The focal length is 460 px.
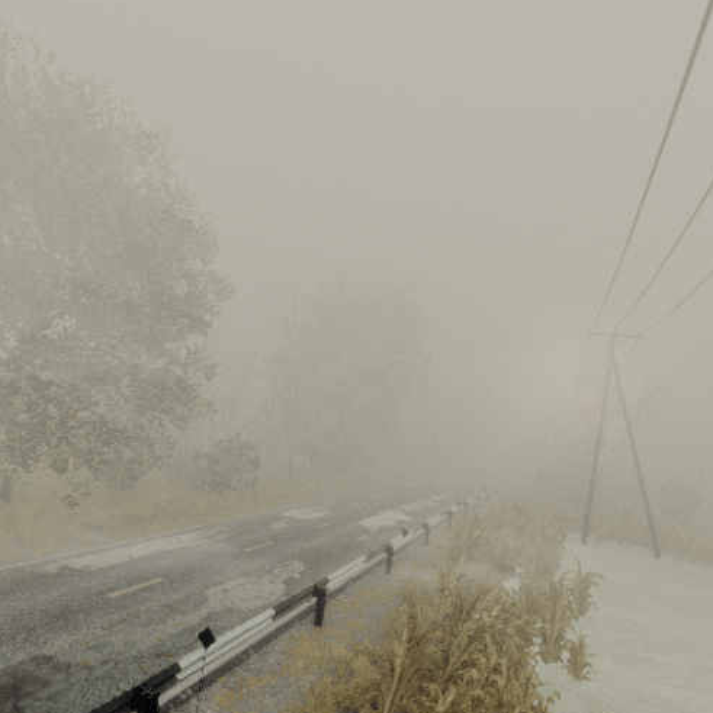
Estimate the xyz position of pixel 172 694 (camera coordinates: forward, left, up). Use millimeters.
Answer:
(7095, 2874, -5354)

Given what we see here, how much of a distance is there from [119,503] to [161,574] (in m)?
10.8

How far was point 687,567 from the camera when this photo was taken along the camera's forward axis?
2166 centimetres

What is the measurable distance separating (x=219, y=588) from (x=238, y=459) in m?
17.0

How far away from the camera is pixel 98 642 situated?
8352 mm

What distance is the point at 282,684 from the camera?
309 inches

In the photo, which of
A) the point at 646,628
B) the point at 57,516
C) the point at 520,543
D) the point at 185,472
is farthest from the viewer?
the point at 185,472

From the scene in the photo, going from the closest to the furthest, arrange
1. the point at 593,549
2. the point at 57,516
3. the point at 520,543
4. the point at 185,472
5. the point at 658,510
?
the point at 57,516 → the point at 520,543 → the point at 593,549 → the point at 185,472 → the point at 658,510

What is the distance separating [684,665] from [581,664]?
4673 millimetres

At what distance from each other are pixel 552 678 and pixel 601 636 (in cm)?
394

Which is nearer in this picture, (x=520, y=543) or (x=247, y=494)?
(x=520, y=543)

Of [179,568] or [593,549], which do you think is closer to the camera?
[179,568]

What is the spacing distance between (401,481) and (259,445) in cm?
1883

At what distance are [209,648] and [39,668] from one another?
2.66 meters

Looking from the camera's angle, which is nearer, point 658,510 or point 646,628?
point 646,628

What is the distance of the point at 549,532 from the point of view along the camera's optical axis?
2105 cm

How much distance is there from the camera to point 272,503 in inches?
1002

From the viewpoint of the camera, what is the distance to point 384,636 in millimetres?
10099

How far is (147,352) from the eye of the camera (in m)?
22.9

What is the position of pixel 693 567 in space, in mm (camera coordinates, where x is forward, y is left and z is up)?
(21735, -17458, -10940)
